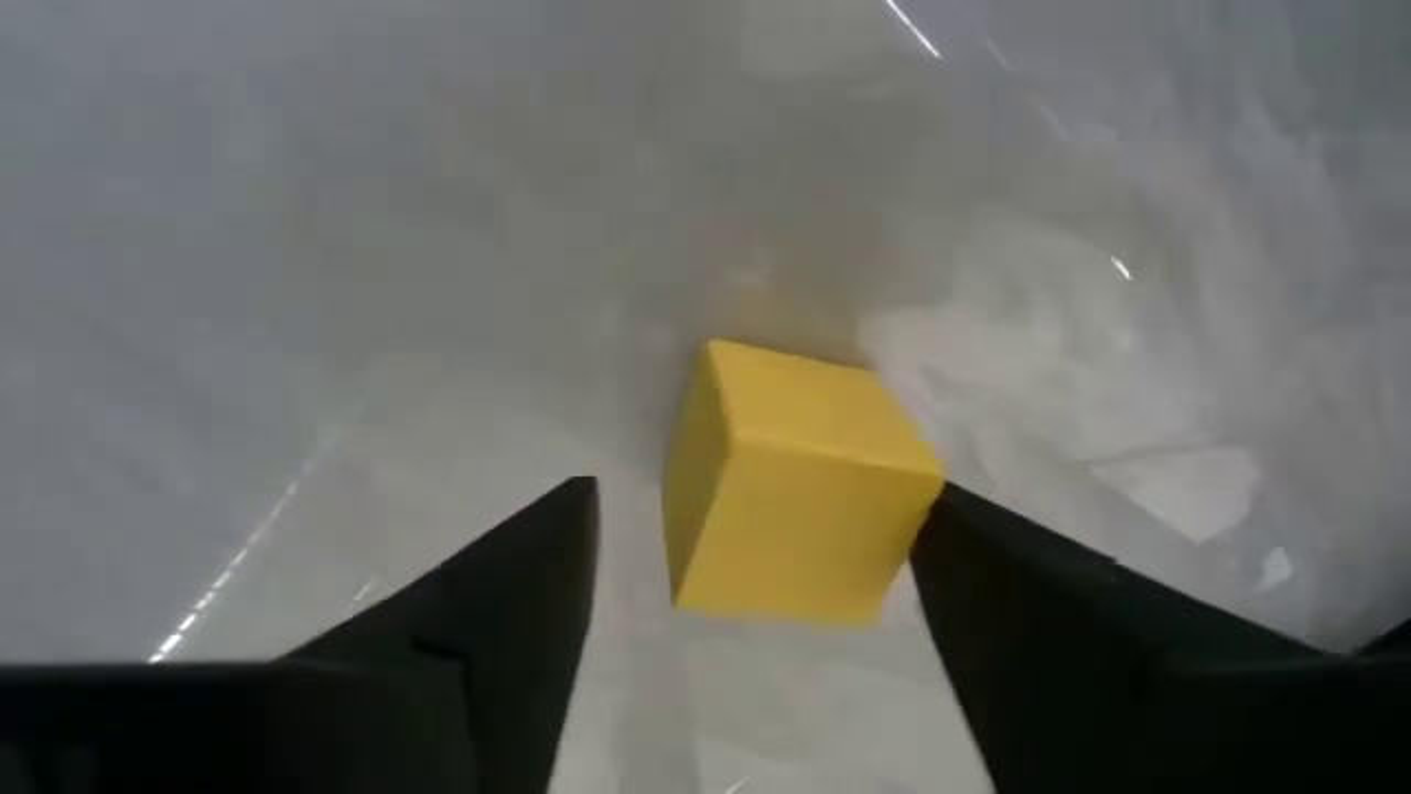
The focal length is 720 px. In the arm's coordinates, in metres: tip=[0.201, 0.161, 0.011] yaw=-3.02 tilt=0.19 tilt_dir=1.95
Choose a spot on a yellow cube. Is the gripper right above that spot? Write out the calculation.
Yellow cube: pixel (799, 479)
Spot straight below the gripper: (769, 514)
Error right in the picture ≈ 0.000 m
Error up in the picture ≈ 0.018 m
Picture right, in the arm's axes = (cos(yaw), sin(yaw)) = (cos(-3.02), sin(-3.02)) = (-0.993, -0.121)
Picture up, in the arm's axes = (-sin(yaw), cos(yaw)) = (0.121, -0.993)
Move = error right × picture right + error up × picture up = 0.000 × (-0.993, -0.121) + 0.018 × (0.121, -0.993) = (0.002, -0.018) m
New position = tip + move = (0.201, 0.161) + (0.002, -0.018) = (0.203, 0.143) m
Distance to move = √(0.002² + (-0.018)²) = 0.018 m
Lined up (within 0.02 m)? 0.018 < 0.02, so yes
